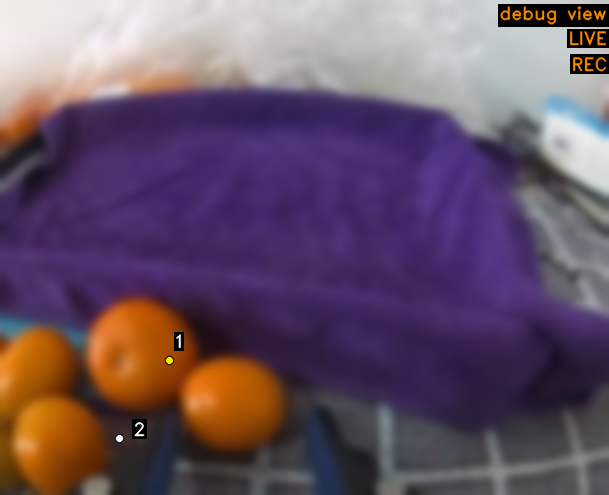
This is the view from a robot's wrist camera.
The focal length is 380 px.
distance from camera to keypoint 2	110 mm
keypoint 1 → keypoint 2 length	39 mm
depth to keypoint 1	110 mm
